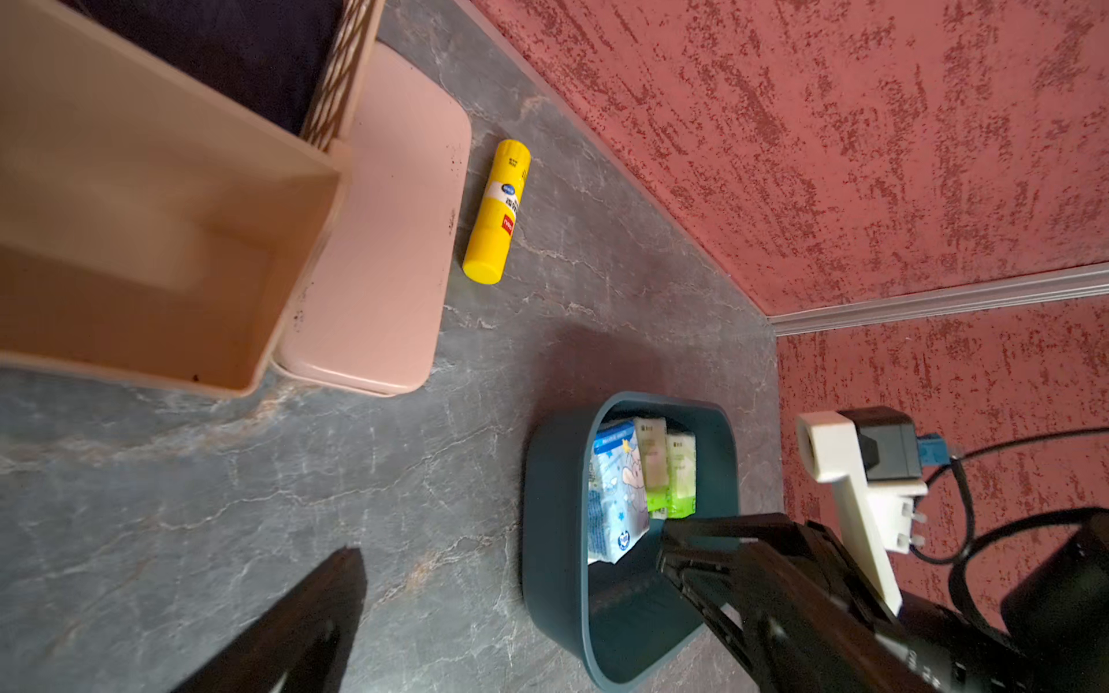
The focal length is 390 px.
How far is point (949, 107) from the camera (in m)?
0.354
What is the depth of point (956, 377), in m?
0.639
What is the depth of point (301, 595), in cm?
7.6
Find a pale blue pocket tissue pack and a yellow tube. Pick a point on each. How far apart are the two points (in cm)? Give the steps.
Pale blue pocket tissue pack: at (618, 515), depth ≈ 24.3 cm
Yellow tube: at (487, 251), depth ≈ 24.2 cm
Offset across the image ≈ 17.5 cm
Depth offset = 24.3 - 24.2 = 0.1 cm
Straight-line distance = sqrt(offset across the image^2 + depth offset^2) = sqrt(17.5^2 + 0.1^2) = 17.5 cm
